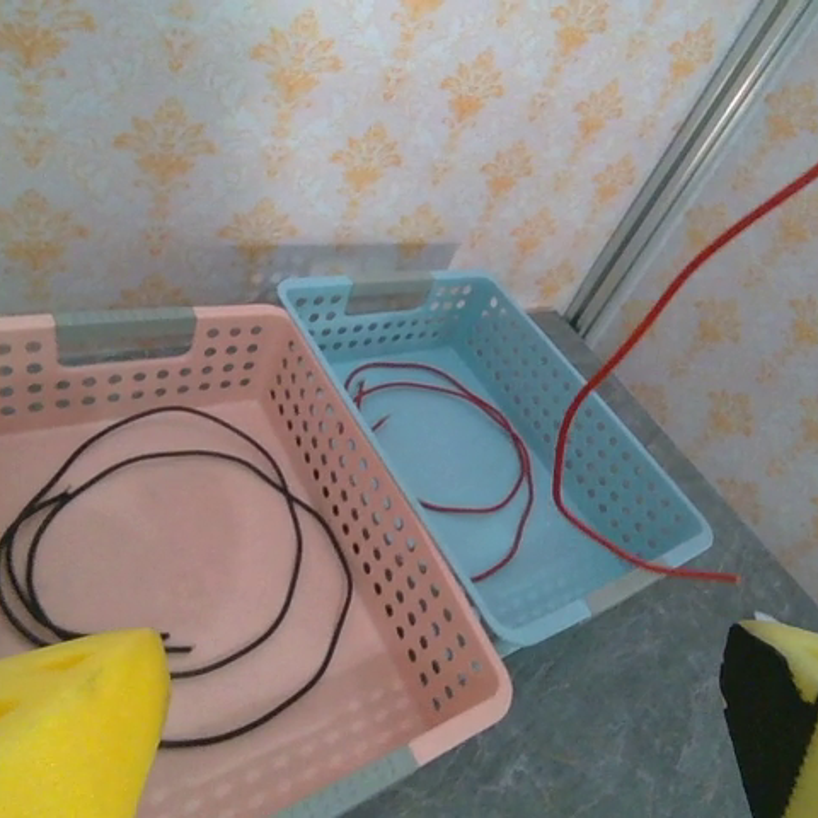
### What's the camera depth reading for the pink basket at pixel column 178, row 549?
(a) 11.5 cm (b) 6.2 cm (c) 21.3 cm (d) 39.4 cm
(d) 39.4 cm

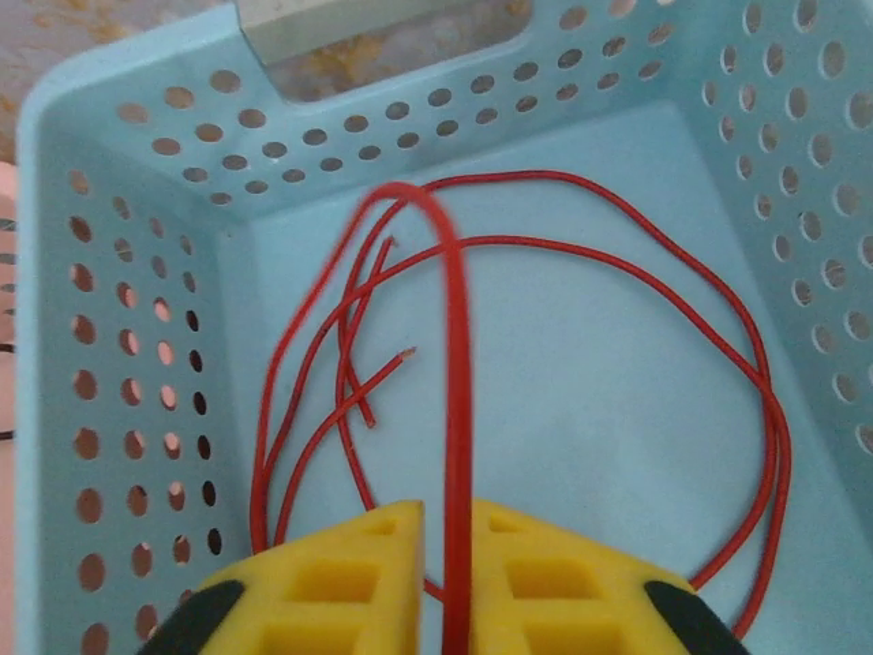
### What's the camera depth reading for the blue basket at pixel column 178, row 238?
(a) 18.9 cm (b) 26.8 cm
(a) 18.9 cm

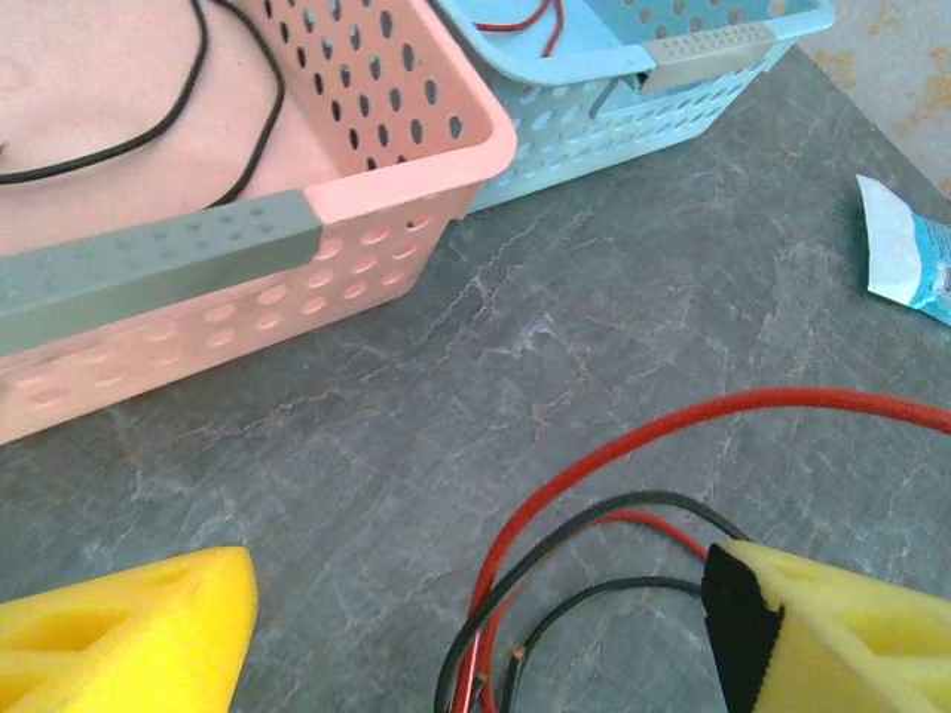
### What's the camera depth reading for the blue basket at pixel column 639, row 75?
(a) 19.8 cm (b) 4.7 cm (c) 9.7 cm
(a) 19.8 cm

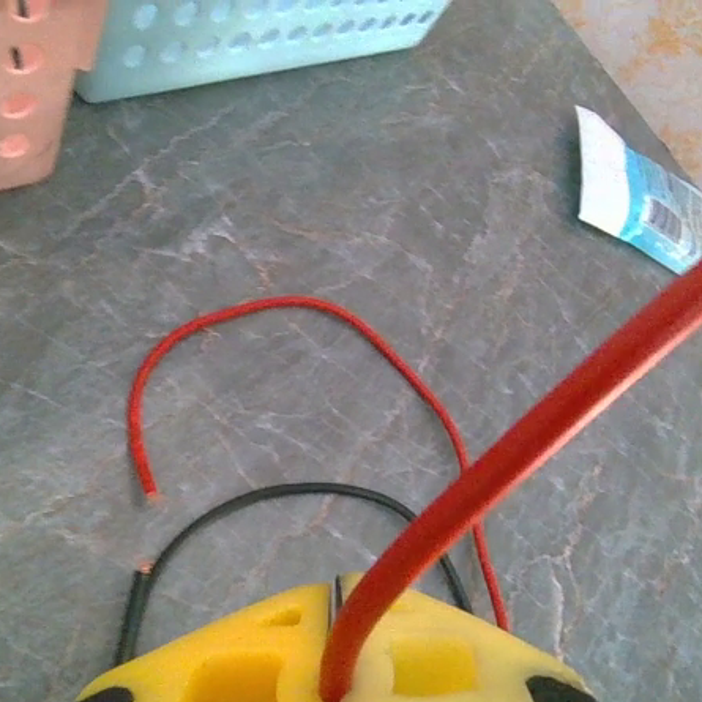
### What's the camera depth reading for the blue basket at pixel column 161, row 46?
(a) 20.4 cm (b) 11.8 cm
(a) 20.4 cm

